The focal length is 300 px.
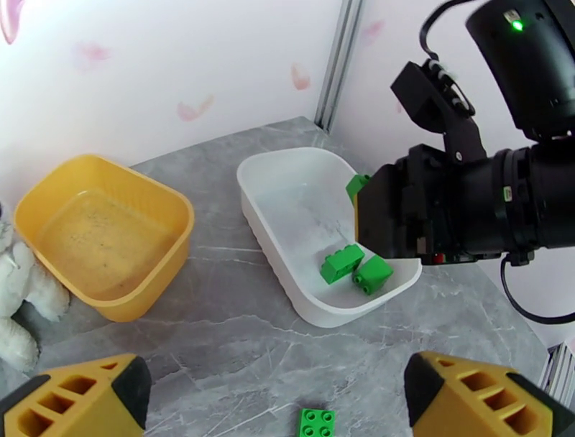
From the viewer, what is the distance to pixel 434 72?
0.567 ft

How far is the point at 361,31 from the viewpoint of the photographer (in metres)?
0.484

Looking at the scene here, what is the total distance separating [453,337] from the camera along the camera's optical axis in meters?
0.325

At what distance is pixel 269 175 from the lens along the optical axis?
16.73 inches

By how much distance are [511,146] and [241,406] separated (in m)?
0.521

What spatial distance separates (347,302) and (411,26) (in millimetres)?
472

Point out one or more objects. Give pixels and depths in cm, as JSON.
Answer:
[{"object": "yellow tray", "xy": [172, 208], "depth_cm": 33.9}]

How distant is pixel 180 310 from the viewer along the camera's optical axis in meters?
0.305

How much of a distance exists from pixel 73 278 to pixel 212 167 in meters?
0.272

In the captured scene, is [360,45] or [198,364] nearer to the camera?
[198,364]

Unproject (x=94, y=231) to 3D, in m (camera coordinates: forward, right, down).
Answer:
(0.346, -0.246, 0.009)

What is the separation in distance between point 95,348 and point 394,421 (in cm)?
32.5

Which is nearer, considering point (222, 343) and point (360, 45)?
point (222, 343)

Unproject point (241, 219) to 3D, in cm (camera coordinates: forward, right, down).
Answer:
(40.5, -5.1, -0.8)

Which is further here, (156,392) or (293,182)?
(293,182)

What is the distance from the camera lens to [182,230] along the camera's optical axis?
345 millimetres

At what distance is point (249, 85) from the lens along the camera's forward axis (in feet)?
1.609

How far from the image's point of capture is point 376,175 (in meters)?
0.184
